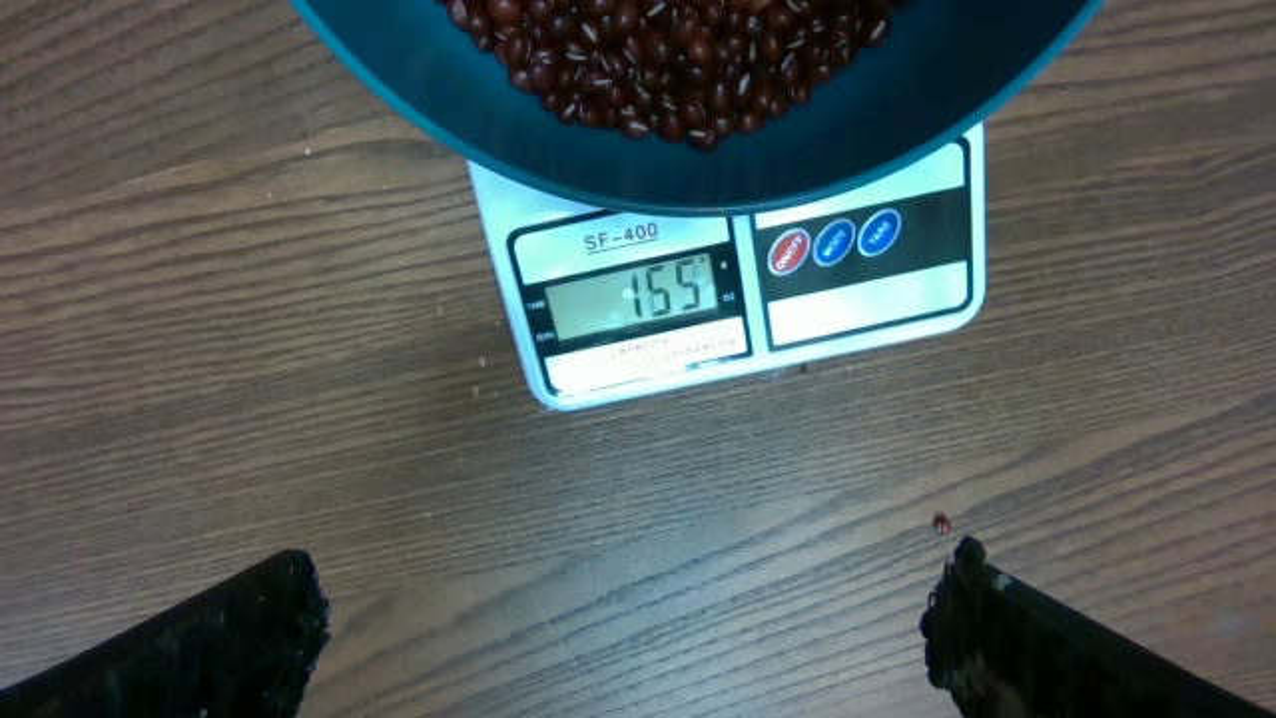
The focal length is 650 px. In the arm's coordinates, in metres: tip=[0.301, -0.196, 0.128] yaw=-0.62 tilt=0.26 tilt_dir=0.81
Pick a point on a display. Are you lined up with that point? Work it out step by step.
Display: at (662, 290)
Spot straight below the gripper: (624, 389)
Offset right in the picture ~ 0.012 m
Offset up in the picture ~ 0.033 m
Picture right, in the arm's axes = (cos(yaw), sin(yaw)) = (cos(-0.62), sin(-0.62)) = (0.814, -0.581)
Picture up, in the arm's axes = (-sin(yaw), cos(yaw)) = (0.581, 0.814)
Move = offset right * picture right + offset up * picture up = 0.012 * (0.814, -0.581) + 0.033 * (0.581, 0.814) = (0.029, 0.020) m
New position = tip + move = (0.301, -0.196) + (0.029, 0.020) = (0.330, -0.176) m
Length of the move = sqrt(0.029**2 + 0.020**2) = 0.035 m
Lined up (within 0.02 m)? 0.035 >= 0.02, so no
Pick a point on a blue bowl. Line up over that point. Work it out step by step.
Blue bowl: at (967, 48)
Spot straight below the gripper: (624, 389)
Offset right in the picture ~ 0.070 m
Offset up in the picture ~ 0.090 m
Picture right, in the arm's axes = (cos(yaw), sin(yaw)) = (cos(-0.62), sin(-0.62)) = (0.814, -0.581)
Picture up, in the arm's axes = (-sin(yaw), cos(yaw)) = (0.581, 0.814)
Move = offset right * picture right + offset up * picture up = 0.070 * (0.814, -0.581) + 0.090 * (0.581, 0.814) = (0.109, 0.033) m
New position = tip + move = (0.301, -0.196) + (0.109, 0.033) = (0.410, -0.163) m
Length of the move = sqrt(0.109**2 + 0.033**2) = 0.114 m
Lined up to begin with (within 0.02 m)? 0.114 >= 0.02, so no
